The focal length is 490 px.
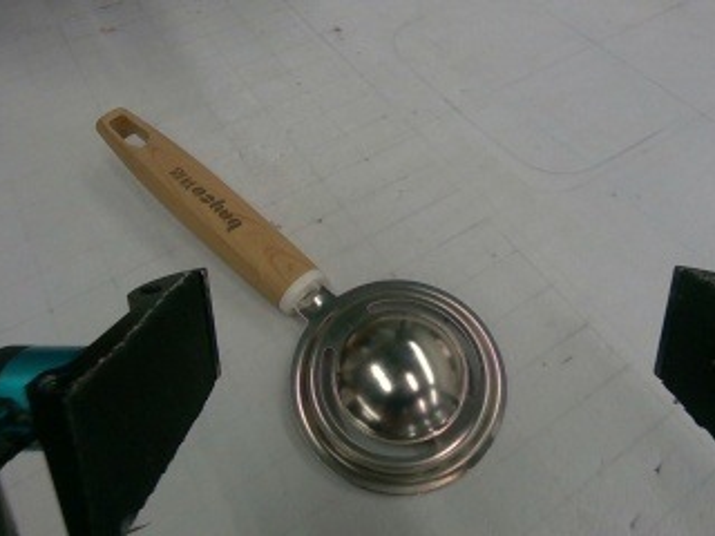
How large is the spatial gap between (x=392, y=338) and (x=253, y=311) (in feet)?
0.178

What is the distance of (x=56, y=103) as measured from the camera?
26.0 cm

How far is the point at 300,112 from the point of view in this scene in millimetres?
246

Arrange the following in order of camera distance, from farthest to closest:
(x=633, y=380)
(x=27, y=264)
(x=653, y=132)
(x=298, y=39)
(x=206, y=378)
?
(x=298, y=39), (x=653, y=132), (x=27, y=264), (x=633, y=380), (x=206, y=378)

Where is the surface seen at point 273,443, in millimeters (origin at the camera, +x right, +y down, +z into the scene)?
(-27, 57, 160)

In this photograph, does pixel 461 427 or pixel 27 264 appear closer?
pixel 461 427

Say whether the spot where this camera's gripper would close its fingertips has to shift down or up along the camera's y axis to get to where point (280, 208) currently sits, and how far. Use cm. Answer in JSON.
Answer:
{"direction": "up", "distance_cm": 3.2}

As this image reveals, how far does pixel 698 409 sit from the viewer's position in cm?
7.8

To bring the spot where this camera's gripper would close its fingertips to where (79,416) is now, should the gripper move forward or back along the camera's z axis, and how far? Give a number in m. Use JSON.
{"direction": "back", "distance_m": 0.054}

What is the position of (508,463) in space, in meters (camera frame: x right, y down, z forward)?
(0.048, 0.062, 0.151)

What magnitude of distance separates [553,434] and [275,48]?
243 millimetres

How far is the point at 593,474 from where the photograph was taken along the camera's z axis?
14.8 centimetres

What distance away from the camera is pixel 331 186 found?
21.8cm

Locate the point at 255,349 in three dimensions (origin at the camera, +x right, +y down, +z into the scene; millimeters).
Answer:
(-36, 29, 178)

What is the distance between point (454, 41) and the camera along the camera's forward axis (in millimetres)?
273

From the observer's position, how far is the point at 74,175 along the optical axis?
0.755 ft

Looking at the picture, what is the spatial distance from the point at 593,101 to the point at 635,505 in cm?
18.9

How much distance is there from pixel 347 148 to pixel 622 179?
126 millimetres

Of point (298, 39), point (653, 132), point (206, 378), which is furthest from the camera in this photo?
point (298, 39)

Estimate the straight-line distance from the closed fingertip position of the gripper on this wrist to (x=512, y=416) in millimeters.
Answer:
74

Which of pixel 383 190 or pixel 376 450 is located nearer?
pixel 376 450

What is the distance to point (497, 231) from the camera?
0.656ft

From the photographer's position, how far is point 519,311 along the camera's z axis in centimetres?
17.9

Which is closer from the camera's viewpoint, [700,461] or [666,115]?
[700,461]

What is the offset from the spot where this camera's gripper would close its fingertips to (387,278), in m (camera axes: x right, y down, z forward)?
(-0.003, -0.002, 0.079)

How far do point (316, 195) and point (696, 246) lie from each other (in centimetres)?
16.0

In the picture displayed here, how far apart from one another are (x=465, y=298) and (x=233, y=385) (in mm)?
90
